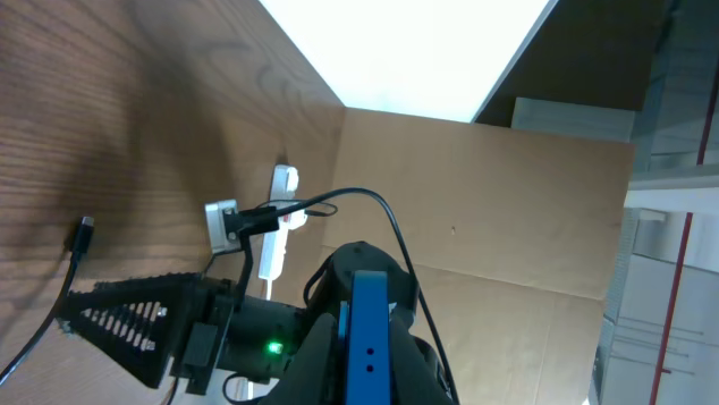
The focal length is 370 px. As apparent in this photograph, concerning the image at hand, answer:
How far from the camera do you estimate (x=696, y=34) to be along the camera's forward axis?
8.696ft

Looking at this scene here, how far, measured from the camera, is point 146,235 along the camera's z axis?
366mm

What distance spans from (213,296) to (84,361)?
17.4 centimetres

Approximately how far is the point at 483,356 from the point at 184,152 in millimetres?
918

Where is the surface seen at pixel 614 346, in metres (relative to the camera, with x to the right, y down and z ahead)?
(2.010, 1.136, 2.851)

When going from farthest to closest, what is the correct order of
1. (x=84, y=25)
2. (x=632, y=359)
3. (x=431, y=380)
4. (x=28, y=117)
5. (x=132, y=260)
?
(x=632, y=359) > (x=132, y=260) > (x=84, y=25) > (x=28, y=117) > (x=431, y=380)

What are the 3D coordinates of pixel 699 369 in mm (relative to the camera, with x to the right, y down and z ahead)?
(2493, 1223, 2650)

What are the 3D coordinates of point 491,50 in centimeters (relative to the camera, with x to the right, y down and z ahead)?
(19.8, -22.7, 54.6)

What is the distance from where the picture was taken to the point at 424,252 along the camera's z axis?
3.353ft

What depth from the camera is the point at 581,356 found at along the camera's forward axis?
93.9 centimetres

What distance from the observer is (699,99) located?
8.620 ft

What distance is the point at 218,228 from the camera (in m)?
0.269

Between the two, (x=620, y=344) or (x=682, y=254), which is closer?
(x=682, y=254)

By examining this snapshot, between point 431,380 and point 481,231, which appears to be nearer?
point 431,380

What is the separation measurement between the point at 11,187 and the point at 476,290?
963 millimetres

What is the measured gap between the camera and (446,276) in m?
1.010

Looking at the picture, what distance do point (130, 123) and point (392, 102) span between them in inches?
27.83

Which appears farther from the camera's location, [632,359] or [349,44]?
[632,359]

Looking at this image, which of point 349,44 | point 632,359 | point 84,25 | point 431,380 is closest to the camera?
point 431,380

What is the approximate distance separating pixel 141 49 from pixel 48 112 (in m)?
0.101

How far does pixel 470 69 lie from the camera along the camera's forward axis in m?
0.632

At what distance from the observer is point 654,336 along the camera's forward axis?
2.763 metres

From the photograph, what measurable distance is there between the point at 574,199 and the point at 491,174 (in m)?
0.214
